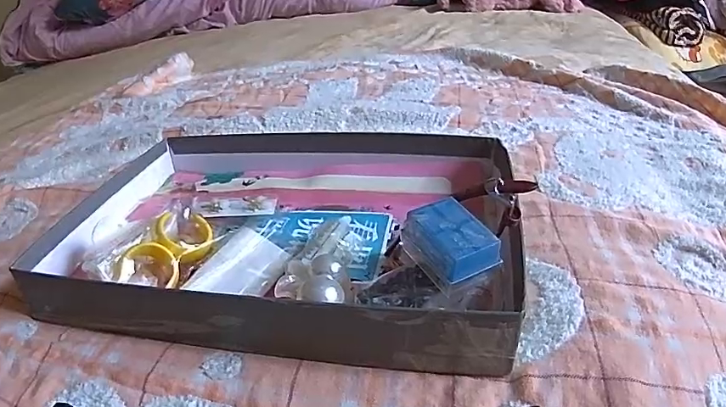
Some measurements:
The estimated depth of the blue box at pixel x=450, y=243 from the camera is 232 mm.
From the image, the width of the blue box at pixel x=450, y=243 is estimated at 45 mm.
